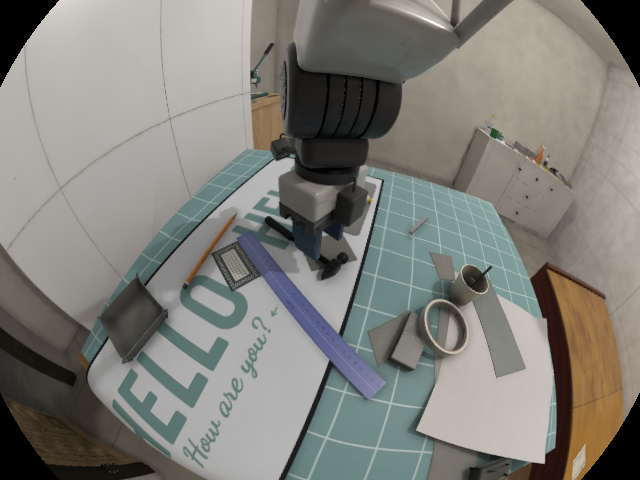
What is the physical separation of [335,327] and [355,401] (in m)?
0.098

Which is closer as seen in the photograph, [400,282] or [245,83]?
[400,282]

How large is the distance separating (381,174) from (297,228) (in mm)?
389

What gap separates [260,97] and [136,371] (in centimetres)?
112.7

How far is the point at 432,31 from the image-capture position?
0.056 m

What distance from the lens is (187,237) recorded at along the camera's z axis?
336 millimetres

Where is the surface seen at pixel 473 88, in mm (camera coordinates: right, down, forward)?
(1577, -1557, 1392)

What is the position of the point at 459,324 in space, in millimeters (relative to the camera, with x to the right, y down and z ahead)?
(210, 127, 256)

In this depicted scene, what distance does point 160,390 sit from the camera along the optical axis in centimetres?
16.1

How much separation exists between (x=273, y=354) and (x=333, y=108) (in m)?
0.254

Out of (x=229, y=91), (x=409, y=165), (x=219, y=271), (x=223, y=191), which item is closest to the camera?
(x=219, y=271)

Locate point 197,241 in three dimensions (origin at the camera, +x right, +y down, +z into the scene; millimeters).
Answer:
(-214, 3, 332)

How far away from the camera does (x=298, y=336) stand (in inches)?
9.51

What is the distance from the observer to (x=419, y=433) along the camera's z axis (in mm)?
156

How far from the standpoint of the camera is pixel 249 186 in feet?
1.498

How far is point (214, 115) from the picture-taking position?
497 millimetres

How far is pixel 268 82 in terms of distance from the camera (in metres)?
1.995

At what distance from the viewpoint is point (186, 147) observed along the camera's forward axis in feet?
1.484

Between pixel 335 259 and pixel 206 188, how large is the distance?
0.358 meters

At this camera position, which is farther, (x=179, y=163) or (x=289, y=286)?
(x=179, y=163)

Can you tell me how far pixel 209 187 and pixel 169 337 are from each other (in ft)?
1.166

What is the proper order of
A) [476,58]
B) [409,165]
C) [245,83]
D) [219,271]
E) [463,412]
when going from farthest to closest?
[409,165] → [476,58] → [245,83] → [219,271] → [463,412]

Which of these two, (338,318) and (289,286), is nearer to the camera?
(338,318)
